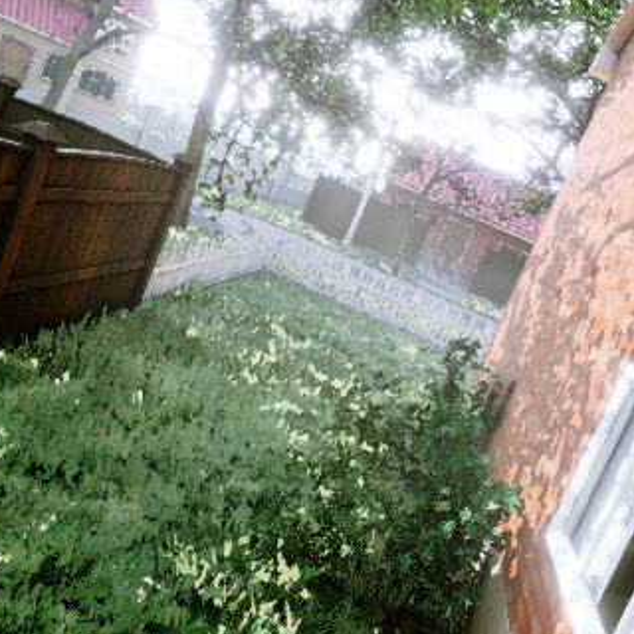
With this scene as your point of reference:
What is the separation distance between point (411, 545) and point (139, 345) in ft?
15.9

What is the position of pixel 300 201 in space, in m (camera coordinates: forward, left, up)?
(36.37, 0.73, 6.76)

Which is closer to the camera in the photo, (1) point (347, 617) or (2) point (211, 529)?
(1) point (347, 617)

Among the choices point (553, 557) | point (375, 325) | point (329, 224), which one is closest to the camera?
point (553, 557)

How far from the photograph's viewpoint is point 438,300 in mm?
25854

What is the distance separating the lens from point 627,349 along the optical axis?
436 cm

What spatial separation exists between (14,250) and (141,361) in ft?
7.03

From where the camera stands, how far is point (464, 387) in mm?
13446

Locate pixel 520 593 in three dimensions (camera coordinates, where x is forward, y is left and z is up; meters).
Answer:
(4.63, -1.51, -2.01)

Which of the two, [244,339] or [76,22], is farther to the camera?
[76,22]

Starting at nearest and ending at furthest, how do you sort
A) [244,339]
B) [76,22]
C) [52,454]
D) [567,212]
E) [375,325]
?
[52,454], [567,212], [244,339], [375,325], [76,22]

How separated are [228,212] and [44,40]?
17013mm

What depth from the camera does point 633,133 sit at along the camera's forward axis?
6.66 m

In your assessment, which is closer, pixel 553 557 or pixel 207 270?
pixel 553 557

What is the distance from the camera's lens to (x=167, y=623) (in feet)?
14.8

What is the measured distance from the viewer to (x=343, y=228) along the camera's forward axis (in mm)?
31775

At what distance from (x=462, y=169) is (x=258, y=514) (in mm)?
24085

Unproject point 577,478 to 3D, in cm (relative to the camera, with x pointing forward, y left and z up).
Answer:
(431, -184, -112)

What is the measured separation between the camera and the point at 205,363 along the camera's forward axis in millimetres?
9375

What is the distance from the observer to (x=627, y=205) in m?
5.79

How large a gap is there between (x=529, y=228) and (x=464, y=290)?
293 inches

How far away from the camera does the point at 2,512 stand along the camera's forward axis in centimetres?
494

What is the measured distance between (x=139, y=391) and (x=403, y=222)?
2528 cm
